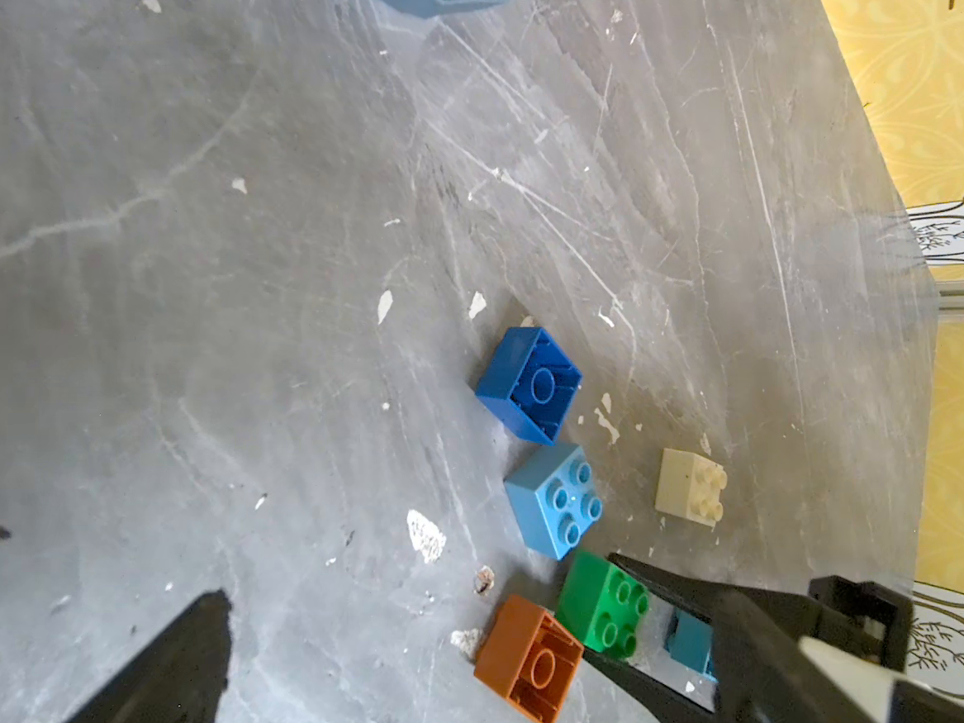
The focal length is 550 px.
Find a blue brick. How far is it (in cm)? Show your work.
Location: (532, 380)
Edge pixels: (490, 362), (570, 403)
Size in the image = √((570 − 490)² + (403 − 362)²) = 90 px
True size ≈ 3.8 cm
Distance = focal length × true size / size in the image = 550 × 3.8 / 90 = 23.2 cm
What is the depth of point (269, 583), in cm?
16.8
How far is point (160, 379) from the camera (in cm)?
15.1
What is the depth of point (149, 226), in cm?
15.0
